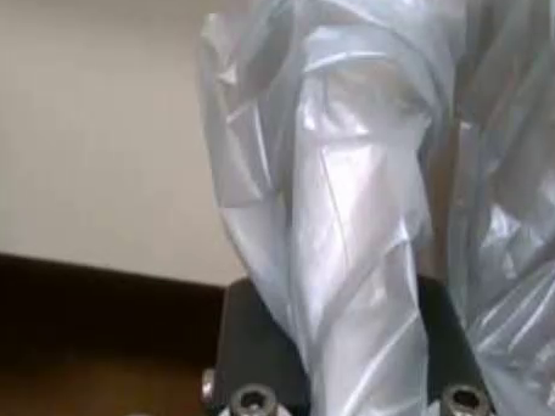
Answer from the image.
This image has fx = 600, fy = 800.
| the spot at pixel (312, 343) depth value | 10.4 cm |
| estimated depth of the garbage bag @ (368, 305) | 10.2 cm |
| depth of the spot at pixel (352, 342) | 10.1 cm |
| greater camera distance (the spot at pixel (117, 331), the spot at pixel (203, 243)) | the spot at pixel (117, 331) |
| the spot at pixel (117, 383) camera depth | 57.6 cm |
| the spot at pixel (63, 100) vs the spot at pixel (253, 230) farther | the spot at pixel (63, 100) |
